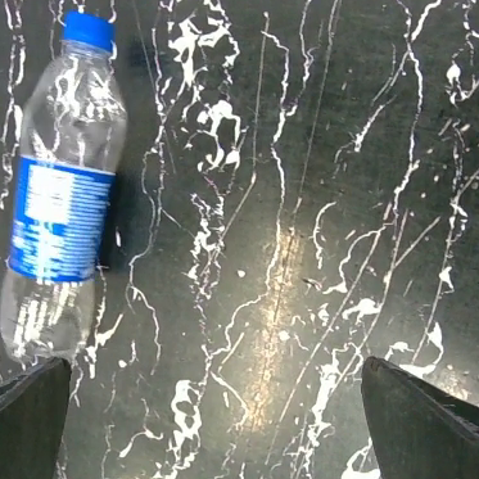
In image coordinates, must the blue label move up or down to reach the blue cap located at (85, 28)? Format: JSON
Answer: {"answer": "up"}
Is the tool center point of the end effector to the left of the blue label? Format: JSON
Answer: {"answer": false}
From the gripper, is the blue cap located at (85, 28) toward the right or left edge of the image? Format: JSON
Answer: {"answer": "left"}
